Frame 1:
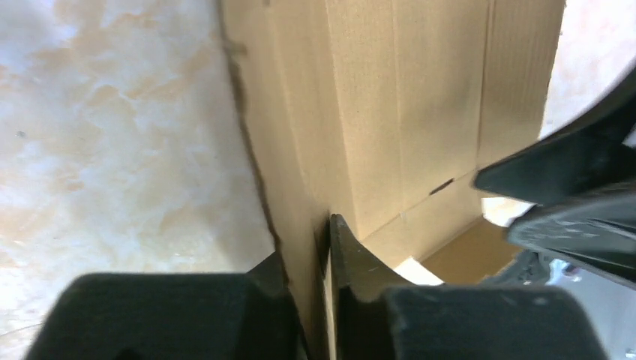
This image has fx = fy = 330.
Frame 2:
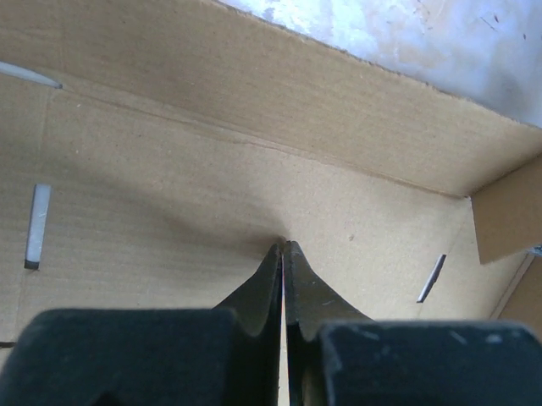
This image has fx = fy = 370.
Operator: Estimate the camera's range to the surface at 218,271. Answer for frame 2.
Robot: 14.5 centimeters.
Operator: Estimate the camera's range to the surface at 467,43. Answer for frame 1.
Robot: 25.1 centimeters.
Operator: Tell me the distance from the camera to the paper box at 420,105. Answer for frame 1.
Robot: 24.6 centimeters.
